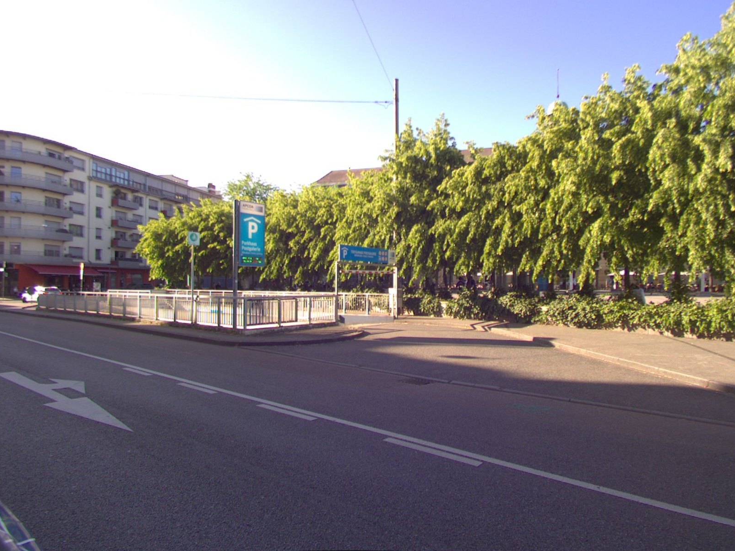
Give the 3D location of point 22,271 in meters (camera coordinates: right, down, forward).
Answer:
(-39.65, -0.43, 51.34)

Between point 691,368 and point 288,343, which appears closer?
point 691,368

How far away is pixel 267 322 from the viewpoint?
13.9 metres

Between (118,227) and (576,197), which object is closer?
(576,197)

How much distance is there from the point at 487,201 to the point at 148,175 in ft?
214

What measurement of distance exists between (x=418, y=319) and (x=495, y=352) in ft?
29.4

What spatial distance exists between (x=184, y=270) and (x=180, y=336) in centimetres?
2213

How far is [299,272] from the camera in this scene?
90.4 feet

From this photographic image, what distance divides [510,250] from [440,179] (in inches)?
194

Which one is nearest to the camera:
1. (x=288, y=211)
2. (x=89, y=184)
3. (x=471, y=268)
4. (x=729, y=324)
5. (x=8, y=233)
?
(x=729, y=324)

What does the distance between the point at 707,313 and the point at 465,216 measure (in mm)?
8025

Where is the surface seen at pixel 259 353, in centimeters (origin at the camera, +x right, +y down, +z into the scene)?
(-259, 182, 1093)

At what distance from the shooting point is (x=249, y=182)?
51.7 metres

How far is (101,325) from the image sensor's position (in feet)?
56.6

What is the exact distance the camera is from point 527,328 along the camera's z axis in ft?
48.6

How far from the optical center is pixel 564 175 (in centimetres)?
1485

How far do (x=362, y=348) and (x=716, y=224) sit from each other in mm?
8648

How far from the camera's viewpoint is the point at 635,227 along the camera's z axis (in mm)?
13037

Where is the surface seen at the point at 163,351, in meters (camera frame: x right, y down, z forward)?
(-4.84, 1.77, 10.70)

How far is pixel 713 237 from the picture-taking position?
443 inches

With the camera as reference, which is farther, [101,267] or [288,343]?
[101,267]

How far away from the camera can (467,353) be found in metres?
10.5

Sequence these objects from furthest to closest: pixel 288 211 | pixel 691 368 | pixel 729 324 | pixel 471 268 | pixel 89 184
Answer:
pixel 89 184 → pixel 288 211 → pixel 471 268 → pixel 729 324 → pixel 691 368
